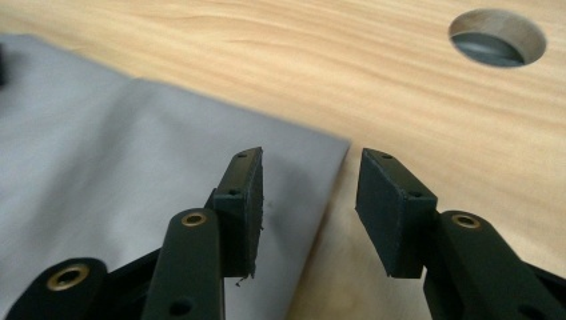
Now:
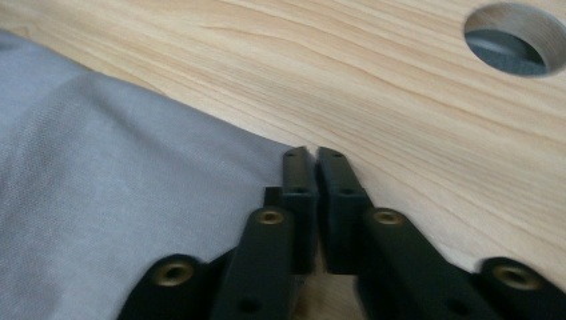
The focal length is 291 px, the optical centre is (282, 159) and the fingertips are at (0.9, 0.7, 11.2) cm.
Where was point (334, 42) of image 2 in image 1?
[338, 47]
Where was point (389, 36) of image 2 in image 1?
[384, 41]
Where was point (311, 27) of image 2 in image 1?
[318, 36]
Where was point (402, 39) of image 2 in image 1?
[396, 42]
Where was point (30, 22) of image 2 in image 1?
[86, 44]
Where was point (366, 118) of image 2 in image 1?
[368, 105]
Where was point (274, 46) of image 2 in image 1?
[287, 53]
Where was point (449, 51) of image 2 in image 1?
[437, 50]
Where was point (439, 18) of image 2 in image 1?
[428, 24]
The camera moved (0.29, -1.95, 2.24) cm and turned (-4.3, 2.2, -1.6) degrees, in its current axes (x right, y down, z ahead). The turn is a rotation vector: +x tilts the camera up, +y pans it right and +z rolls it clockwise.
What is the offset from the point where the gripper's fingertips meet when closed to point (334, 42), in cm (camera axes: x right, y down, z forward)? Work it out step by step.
Match in image 1: (338, 47)
Lens distortion: small
With the camera's turn undone = (338, 47) rotated by (4.3, -2.2, 1.6) degrees = (332, 24)
Parallax in y = 24 − 42 = -18 px
Pixels from centre = 24 − 159 = -135 px
Depth = (focal length × move down − pixels from centre × move ahead) ÷ parallax = (291 × (-1.95) − (-135) × 2.24) ÷ (-18) = (-567.45 − (-302.4)) ÷ (-18) = -265.05 ÷ (-18) = 14.7 cm
Right of the camera = (x − centre x) × depth ÷ focal length = (334 − 282) × 14.7 ÷ 291 = 2.6 cm
Down from the camera = (y − centre y) × depth ÷ focal length = (42 − 159) × 14.7 ÷ 291 = -5.9 cm
Offset = (right, down, depth) − fingertips = (2.6, -5.9, 14.7) − (0.9, 0.7, 11.2) = (1.7, -6.6, 3.5) cm
Would closing now pinch that exact spot? no
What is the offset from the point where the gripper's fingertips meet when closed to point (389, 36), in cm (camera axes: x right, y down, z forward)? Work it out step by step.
Match in image 1: (384, 41)
Lens distortion: small
With the camera's turn undone = (384, 41) rotated by (4.3, -2.2, 1.6) degrees = (378, 19)
Parallax in y = 19 − 36 = -17 px
Pixels from centre = 19 − 159 = -140 px
Depth = (focal length × move down − pixels from centre × move ahead) ÷ parallax = (291 × (-1.95) − (-140) × 2.24) ÷ (-17) = (-567.45 − (-313.6)) ÷ (-17) = -253.85 ÷ (-17) = 14.9 cm
Right of the camera = (x − centre x) × depth ÷ focal length = (389 − 282) × 14.9 ÷ 291 = 5.5 cm
Down from the camera = (y − centre y) × depth ÷ focal length = (36 − 159) × 14.9 ÷ 291 = -6.3 cm
Offset = (right, down, depth) − fingertips = (5.5, -6.3, 14.9) − (0.9, 0.7, 11.2) = (4.6, -7.0, 3.7) cm
Would closing now pinch that exact spot? no
